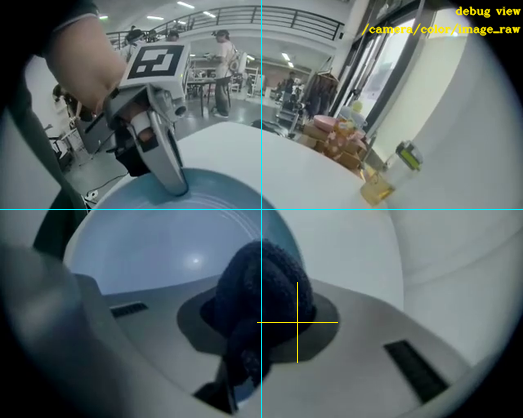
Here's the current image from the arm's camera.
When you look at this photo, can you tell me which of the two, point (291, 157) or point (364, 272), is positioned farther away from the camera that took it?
Comparing point (291, 157) with point (364, 272), the object at greater depth is point (291, 157).
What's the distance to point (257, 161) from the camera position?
The depth of point (257, 161) is 251 millimeters.
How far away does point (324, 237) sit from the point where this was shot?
By my estimate, point (324, 237) is 181 millimeters from the camera.
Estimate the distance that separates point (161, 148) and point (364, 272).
The Euclidean distance from point (161, 148) to point (364, 272) measures 330 millimeters.
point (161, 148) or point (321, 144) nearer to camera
Of point (161, 148) and point (321, 144), the lower depth value goes to point (161, 148).
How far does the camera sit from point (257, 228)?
The scene depth at point (257, 228) is 143 millimeters.
